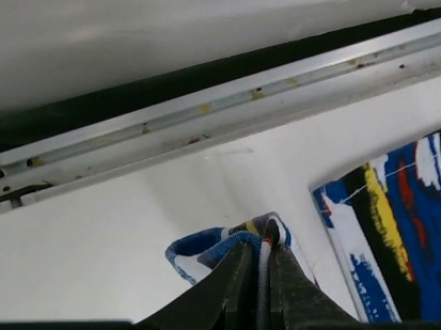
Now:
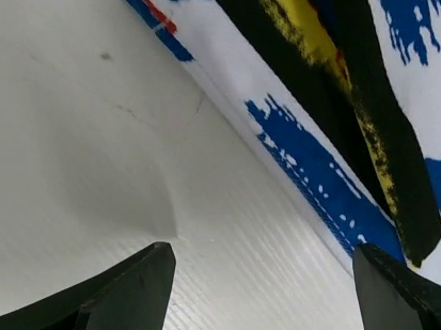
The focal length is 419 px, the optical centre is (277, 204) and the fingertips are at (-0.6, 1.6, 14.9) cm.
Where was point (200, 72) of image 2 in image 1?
[334, 234]
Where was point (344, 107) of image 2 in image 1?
[398, 271]
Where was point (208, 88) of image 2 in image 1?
[335, 242]
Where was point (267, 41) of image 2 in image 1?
[369, 229]
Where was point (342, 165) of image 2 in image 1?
[390, 303]
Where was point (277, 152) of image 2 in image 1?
[357, 283]
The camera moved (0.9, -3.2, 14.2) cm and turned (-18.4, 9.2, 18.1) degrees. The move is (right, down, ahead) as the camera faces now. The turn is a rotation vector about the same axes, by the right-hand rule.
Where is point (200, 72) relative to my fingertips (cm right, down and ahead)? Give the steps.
Same point in image 1: (334, 234)
Lens distortion: small
Without the rotation = (334, 234) rotated by (18.4, -9.2, -18.1) degrees = (253, 90)
Shift in x = 253 - 200 = 53 px
Pixels from centre = 253 - 277 = -24 px
Depth = (focal length × move right - pixels from centre × move ahead) / shift = (419 × 0.9 - (-24) × 14.2) / 53 = (377.1 - (-340.8)) / 53 = 717.9 / 53 = 13.5 cm
Right of the camera = (x - centre x) × depth / focal length = (200 - 277) × 13.5 / 419 = -2.5 cm
Down from the camera = (y - centre y) × depth / focal length = (72 - 204) × 13.5 / 419 = -4.3 cm
From the fingertips = (right, down, depth) - fingertips = (-2.5, -4.3, 13.5) - (-0.6, 1.6, 14.9) = (-1.9, -5.9, -1.4) cm
Between the fingers? no
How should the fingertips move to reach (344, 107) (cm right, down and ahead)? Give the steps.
Same point in image 1: (398, 271)
Lens distortion: small, but the parallax is too slight for a reliable depth
Depth ≈ 14.6 cm
Right of the camera = (x - centre x) × depth / focal length = (344 - 277) × 14.6 / 419 = 2.3 cm
Down from the camera = (y - centre y) × depth / focal length = (107 - 204) × 14.6 / 419 = -3.4 cm
From the fingertips = (right, down, depth) - fingertips = (2.3, -3.4, 14.6) - (-0.6, 1.6, 14.9) = (2.9, -5.0, -0.3) cm
Between the fingers? no
